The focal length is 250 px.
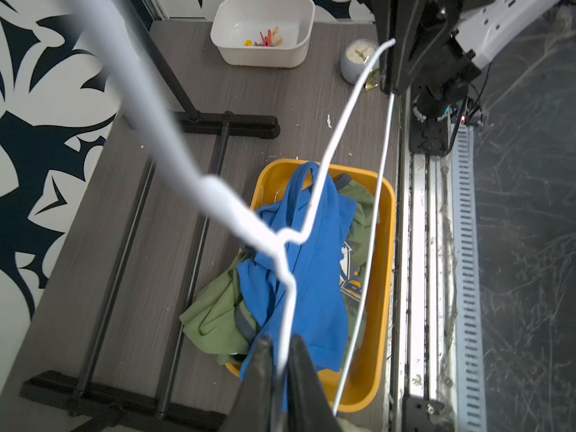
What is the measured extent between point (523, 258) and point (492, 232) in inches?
2.29

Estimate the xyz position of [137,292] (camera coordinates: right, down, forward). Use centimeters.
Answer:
(-30.8, 14.4, 49.3)

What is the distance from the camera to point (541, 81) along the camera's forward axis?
1.774ft

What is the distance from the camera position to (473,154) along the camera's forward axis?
20.13 inches

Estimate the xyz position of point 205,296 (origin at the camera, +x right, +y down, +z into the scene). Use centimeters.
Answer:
(-13.3, 12.0, 39.2)

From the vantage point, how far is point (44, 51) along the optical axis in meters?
0.471

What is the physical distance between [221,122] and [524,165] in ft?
2.002

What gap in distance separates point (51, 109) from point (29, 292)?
1.191 feet

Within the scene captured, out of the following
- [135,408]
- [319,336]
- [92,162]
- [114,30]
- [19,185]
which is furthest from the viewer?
[92,162]

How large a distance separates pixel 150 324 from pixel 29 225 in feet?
1.040

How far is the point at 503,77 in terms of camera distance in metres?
0.553

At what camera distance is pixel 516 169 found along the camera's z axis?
1.623 feet

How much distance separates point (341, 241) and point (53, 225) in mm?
616

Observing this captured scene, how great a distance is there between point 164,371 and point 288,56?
67.2 centimetres

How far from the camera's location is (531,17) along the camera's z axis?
366mm

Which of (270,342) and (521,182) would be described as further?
(521,182)

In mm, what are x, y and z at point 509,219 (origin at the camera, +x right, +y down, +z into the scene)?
(398, 6, 470)

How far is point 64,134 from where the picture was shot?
527 mm

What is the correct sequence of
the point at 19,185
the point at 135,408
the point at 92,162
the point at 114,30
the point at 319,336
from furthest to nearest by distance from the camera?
1. the point at 92,162
2. the point at 19,185
3. the point at 135,408
4. the point at 319,336
5. the point at 114,30

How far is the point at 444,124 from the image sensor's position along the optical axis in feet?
1.723

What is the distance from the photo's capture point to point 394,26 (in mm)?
202

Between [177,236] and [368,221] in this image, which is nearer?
[368,221]

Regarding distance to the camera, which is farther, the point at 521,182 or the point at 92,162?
the point at 92,162
